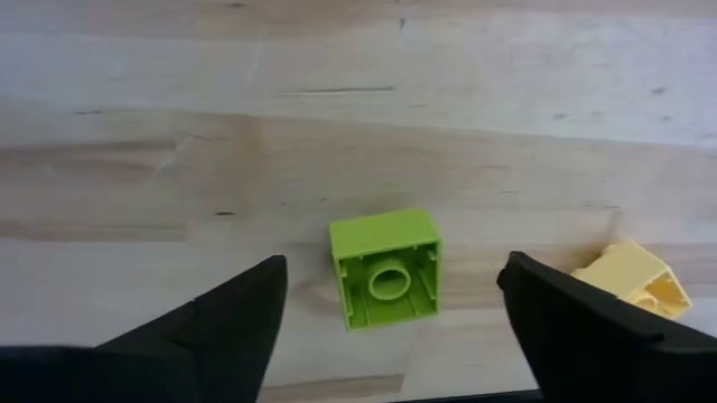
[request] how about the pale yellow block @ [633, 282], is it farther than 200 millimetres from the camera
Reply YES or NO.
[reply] NO
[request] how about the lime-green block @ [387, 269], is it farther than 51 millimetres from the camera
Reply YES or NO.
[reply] YES
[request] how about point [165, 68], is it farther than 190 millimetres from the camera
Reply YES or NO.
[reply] NO
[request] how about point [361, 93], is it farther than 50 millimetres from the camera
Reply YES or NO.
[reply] YES
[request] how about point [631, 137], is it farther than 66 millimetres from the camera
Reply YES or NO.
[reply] YES
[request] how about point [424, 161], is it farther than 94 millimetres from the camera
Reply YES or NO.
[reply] YES
